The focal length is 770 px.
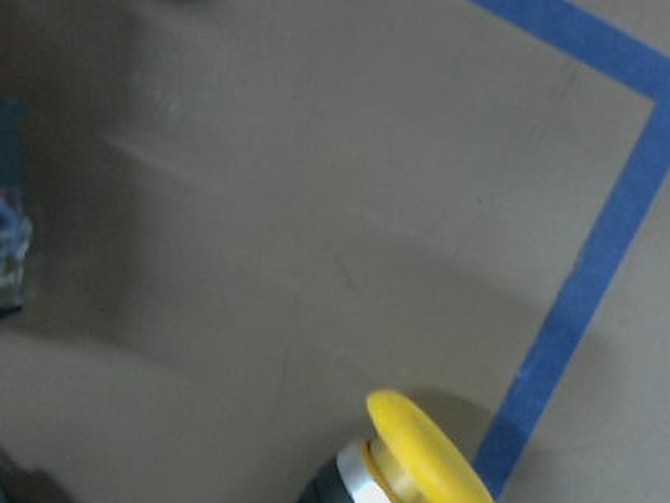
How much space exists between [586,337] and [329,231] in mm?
64

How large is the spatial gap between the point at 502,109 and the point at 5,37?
0.339ft

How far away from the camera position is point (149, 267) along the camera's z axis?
16.7 cm

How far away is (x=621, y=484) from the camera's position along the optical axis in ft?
0.579

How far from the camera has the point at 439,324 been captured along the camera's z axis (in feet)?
0.561

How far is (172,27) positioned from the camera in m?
0.163

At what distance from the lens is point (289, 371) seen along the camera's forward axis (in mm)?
170

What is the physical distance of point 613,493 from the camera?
0.177m

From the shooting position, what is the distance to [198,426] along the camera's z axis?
0.558 ft

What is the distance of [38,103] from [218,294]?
0.053 m

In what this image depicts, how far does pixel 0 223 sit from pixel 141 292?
3.1 centimetres

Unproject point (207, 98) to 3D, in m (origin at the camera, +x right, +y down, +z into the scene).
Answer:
(-0.026, -0.032, 0.164)

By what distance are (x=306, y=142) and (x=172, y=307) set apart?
0.150ft

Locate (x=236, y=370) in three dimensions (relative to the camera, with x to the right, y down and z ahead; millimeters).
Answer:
(-22, 26, 169)

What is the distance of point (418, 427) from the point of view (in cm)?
14.7

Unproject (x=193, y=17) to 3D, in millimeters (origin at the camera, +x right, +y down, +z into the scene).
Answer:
(-29, -48, 163)

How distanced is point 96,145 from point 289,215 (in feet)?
0.138

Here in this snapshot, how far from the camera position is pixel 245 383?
170mm
